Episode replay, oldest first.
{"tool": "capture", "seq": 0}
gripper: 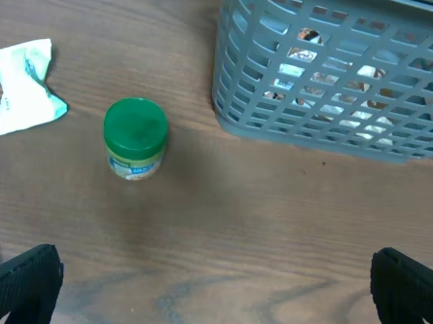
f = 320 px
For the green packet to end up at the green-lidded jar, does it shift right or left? Right.
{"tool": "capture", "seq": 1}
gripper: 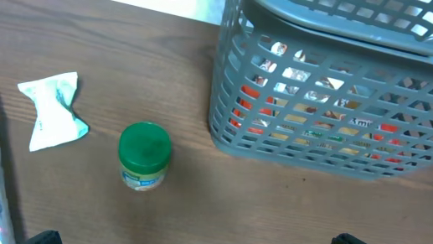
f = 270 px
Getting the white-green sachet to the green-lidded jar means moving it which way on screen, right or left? Right.
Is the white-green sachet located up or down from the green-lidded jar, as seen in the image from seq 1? Up.
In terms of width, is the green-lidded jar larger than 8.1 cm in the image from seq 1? Nope.
